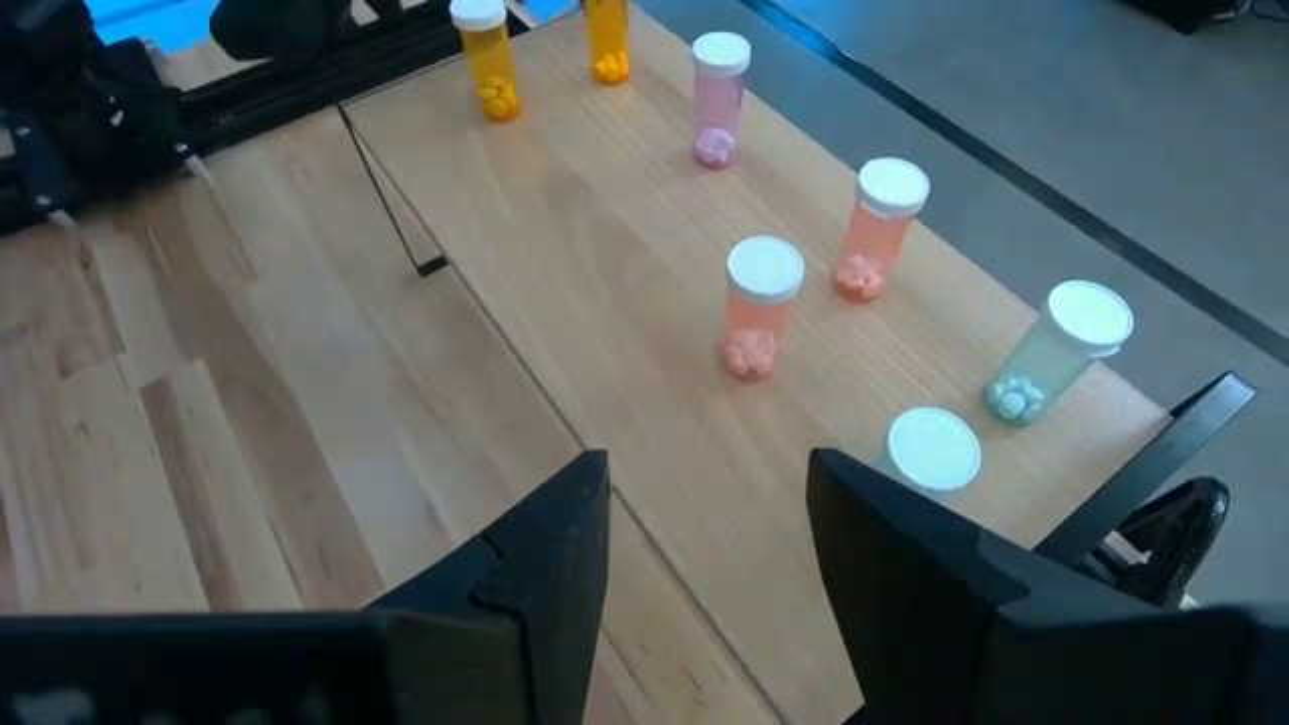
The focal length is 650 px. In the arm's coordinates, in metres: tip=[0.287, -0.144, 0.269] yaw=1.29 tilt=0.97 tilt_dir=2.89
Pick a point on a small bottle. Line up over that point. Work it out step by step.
Small bottle: pixel (1080, 329)
Where the gripper would land: (698, 706)
Gap right in the image ≈ 0.123 m
Gap up in the image ≈ 0.080 m
Image right, in the arm's axes = (cos(yaw), sin(yaw)) = (cos(1.29), sin(1.29)) = (0.277, 0.961)
Image up, in the arm's axes = (-sin(yaw), cos(yaw)) = (-0.961, 0.277)
Move = gap right × image right + gap up × image up = 0.123 × (0.277, 0.961) + 0.080 × (-0.961, 0.277) = (-0.043, 0.140) m
Goal = tip + move = (0.287, -0.144) + (-0.043, 0.140) = (0.244, -0.004) m
Distance to move = √((-0.043)² + 0.140²) = 0.146 m
Lined up already (within 0.02 m)? 0.146 ≥ 0.02, so no
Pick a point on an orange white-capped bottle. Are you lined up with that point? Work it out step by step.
Orange white-capped bottle: pixel (762, 264)
Where the gripper would land: (698, 706)
Gap right in the image ≈ 0.023 m
Gap up in the image ≈ 0.110 m
Image right, in the arm's axes = (cos(yaw), sin(yaw)) = (cos(1.29), sin(1.29)) = (0.277, 0.961)
Image up, in the arm's axes = (-sin(yaw), cos(yaw)) = (-0.961, 0.277)
Move = gap right × image right + gap up × image up = 0.023 × (0.277, 0.961) + 0.110 × (-0.961, 0.277) = (-0.099, 0.053) m
Goal = tip + move = (0.287, -0.144) + (-0.099, 0.053) = (0.188, -0.091) m
Distance to move = √((-0.099)² + 0.053²) = 0.112 m
Lined up (within 0.02 m)? 0.112 ≥ 0.02, so no
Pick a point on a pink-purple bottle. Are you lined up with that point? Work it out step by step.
Pink-purple bottle: pixel (722, 49)
Where the gripper would land: (698, 706)
Gap right in the image ≈ 0.016 m
Gap up in the image ≈ 0.237 m
Image right, in the arm's axes = (cos(yaw), sin(yaw)) = (cos(1.29), sin(1.29)) = (0.277, 0.961)
Image up, in the arm's axes = (-sin(yaw), cos(yaw)) = (-0.961, 0.277)
Move = gap right × image right + gap up × image up = 0.016 × (0.277, 0.961) + 0.237 × (-0.961, 0.277) = (-0.223, 0.081) m
Goal = tip + move = (0.287, -0.144) + (-0.223, 0.081) = (0.064, -0.063) m
Distance to move = √((-0.223)² + 0.081²) = 0.237 m
Lined up (within 0.02 m)? 0.237 ≥ 0.02, so no
